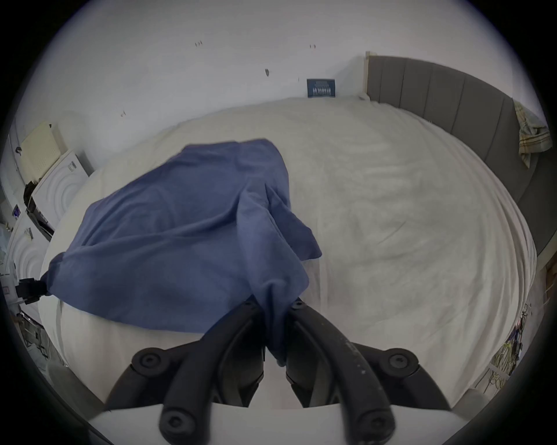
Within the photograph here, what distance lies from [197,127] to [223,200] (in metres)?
0.540

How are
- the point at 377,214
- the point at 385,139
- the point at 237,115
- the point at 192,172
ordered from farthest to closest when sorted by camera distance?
the point at 237,115 > the point at 385,139 > the point at 192,172 > the point at 377,214

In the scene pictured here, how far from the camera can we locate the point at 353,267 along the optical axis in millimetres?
166

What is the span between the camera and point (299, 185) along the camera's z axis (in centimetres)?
24.8

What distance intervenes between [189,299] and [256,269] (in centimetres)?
10.2

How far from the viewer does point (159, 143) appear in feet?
1.751

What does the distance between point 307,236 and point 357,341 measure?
0.123 metres

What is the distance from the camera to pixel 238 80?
26.41 inches

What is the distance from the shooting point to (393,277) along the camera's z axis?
0.492 feet

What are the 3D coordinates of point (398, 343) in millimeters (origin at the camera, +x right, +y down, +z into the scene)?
(121, 121, 107)

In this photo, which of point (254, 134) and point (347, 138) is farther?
point (254, 134)

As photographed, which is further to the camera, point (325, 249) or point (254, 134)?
point (254, 134)

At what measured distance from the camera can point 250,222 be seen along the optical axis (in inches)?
5.52

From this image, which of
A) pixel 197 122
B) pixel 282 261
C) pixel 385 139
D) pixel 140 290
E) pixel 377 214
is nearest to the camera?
pixel 282 261

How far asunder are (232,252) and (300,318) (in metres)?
0.122

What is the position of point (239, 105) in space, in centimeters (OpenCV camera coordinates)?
(-22.8, -69.0, 78.8)

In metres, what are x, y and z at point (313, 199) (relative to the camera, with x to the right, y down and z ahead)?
(0.050, -0.033, 0.229)

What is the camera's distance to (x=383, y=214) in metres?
0.200

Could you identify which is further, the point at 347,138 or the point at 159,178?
the point at 347,138

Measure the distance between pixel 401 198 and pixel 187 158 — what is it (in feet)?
1.330

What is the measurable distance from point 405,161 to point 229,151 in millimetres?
364

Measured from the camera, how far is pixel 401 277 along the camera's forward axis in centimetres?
14.7

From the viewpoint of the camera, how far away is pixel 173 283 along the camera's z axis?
15.7cm
